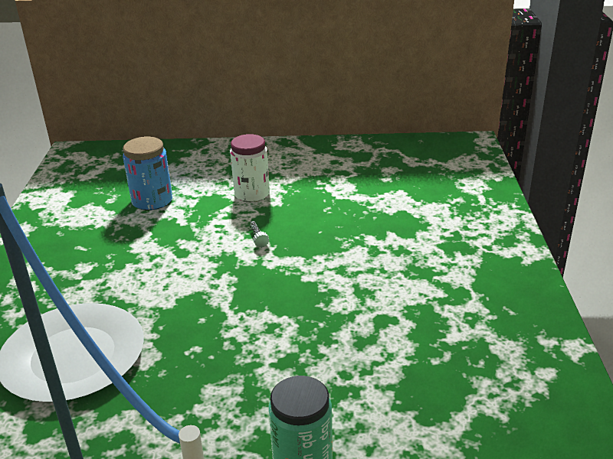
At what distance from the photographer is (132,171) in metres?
1.449

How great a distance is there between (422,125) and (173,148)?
59.2cm

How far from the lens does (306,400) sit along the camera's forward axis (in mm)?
893

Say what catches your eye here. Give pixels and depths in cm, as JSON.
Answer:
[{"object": "bolt", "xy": [259, 236], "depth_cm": 136.0}]

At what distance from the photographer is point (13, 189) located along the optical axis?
3.331m

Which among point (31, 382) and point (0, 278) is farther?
point (0, 278)

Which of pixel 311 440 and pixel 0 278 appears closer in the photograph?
pixel 311 440

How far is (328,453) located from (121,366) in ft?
1.177

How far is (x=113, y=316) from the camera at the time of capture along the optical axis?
47.30 inches

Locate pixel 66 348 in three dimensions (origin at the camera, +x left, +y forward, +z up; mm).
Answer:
(376, 1152, -187)

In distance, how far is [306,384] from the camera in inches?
36.05

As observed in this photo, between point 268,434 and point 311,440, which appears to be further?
point 268,434

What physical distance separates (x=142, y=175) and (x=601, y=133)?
9.279 feet

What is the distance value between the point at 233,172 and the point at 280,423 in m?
0.708

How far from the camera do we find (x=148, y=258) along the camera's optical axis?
135.9cm

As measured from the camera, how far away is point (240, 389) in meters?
1.074

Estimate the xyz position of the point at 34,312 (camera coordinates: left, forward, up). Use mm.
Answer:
(276, 746, -84)

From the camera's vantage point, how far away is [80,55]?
166.2 centimetres
